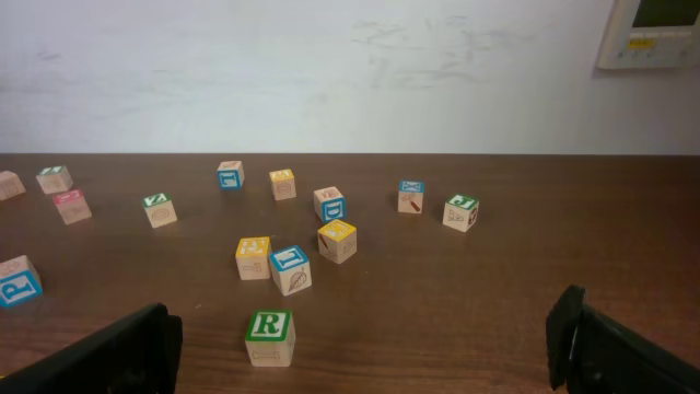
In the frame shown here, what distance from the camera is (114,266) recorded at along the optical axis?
38.0 cm

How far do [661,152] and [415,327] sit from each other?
59.2cm

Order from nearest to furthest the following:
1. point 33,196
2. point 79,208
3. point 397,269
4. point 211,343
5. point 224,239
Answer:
point 211,343, point 397,269, point 224,239, point 79,208, point 33,196

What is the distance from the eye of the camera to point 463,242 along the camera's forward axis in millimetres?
399

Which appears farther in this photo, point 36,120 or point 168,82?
point 36,120

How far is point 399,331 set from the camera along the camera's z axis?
29.7 cm

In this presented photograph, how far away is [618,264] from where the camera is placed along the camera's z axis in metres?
0.360

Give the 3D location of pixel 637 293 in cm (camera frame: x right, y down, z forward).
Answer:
(26.8, 9.0, 32.4)

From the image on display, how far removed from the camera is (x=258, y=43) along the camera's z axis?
1.811 ft

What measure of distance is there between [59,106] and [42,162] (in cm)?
10.7

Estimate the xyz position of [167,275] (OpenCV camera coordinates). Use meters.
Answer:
(-0.186, 0.082, 0.367)

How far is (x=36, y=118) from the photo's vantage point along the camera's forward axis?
0.642m

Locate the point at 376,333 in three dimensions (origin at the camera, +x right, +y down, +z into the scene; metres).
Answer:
(0.025, 0.114, 0.295)

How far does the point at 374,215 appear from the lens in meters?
0.453

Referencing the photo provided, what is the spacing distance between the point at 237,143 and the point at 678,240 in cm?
63.6

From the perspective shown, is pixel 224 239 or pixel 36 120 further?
pixel 36 120

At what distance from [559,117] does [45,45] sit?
85.0 cm

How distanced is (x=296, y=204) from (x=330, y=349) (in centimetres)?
23.6

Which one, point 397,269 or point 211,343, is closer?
point 211,343

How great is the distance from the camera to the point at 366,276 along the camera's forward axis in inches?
13.98

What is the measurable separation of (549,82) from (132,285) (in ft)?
2.065

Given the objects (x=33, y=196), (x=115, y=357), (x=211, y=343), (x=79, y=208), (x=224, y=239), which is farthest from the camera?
(x=33, y=196)

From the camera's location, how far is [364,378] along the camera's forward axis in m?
0.260
